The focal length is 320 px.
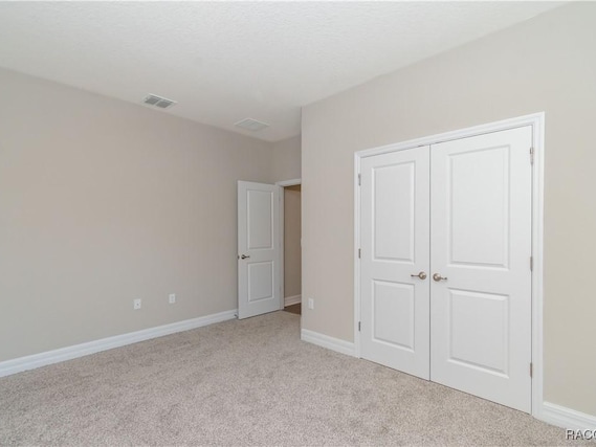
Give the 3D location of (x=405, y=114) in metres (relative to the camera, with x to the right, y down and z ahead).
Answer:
(0.98, -0.99, 2.87)

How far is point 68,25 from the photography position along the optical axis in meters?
2.35

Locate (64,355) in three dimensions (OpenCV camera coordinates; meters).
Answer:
(-2.33, 1.32, 3.27)

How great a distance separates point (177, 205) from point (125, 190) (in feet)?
2.11

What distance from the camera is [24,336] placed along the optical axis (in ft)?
10.1

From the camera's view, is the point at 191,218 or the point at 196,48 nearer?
the point at 196,48

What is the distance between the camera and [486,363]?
2.36 m

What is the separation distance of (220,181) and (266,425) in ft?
10.9

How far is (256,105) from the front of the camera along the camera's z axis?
3803mm

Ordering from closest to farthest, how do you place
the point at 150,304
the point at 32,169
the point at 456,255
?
the point at 456,255, the point at 32,169, the point at 150,304

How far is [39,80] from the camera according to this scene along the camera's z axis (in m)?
3.17

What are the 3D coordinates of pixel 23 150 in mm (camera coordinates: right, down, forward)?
(-2575, -689, 3083)

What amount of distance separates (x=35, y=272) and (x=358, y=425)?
127 inches

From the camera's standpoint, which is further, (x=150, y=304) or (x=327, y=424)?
(x=150, y=304)

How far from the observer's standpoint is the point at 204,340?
3771 mm

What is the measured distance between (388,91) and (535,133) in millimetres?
1316

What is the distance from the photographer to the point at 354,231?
3243 millimetres

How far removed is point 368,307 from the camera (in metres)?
3.14

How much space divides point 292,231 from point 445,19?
3973 millimetres

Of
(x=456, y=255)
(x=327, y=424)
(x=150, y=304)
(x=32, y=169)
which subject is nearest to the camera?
(x=327, y=424)

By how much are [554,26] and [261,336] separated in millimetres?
3902

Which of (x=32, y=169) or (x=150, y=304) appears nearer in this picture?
(x=32, y=169)

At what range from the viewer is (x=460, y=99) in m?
2.53
